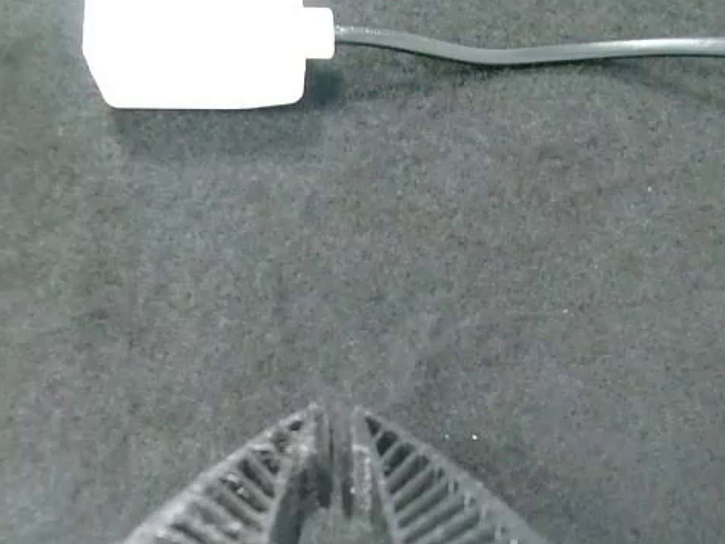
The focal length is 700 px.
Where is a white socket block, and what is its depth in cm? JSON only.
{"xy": [172, 42], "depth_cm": 15.2}
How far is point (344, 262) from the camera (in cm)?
16.7
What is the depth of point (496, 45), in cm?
18.8
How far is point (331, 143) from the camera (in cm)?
17.5
